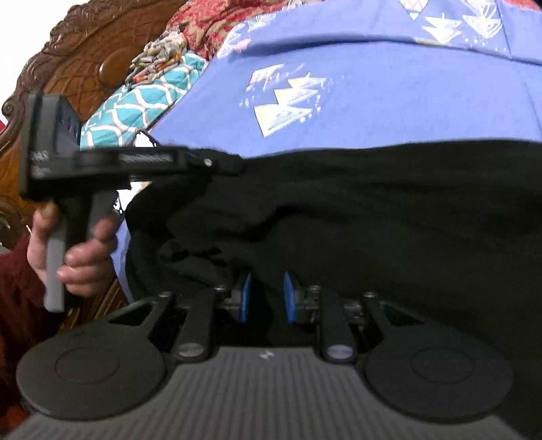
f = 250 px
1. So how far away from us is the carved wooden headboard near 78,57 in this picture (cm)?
59.8 cm
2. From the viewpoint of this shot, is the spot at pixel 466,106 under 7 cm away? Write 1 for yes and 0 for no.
0
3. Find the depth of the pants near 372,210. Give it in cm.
14.5 cm
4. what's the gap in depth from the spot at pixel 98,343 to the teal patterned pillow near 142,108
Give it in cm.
52.9 cm
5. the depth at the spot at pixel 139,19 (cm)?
69.7 cm
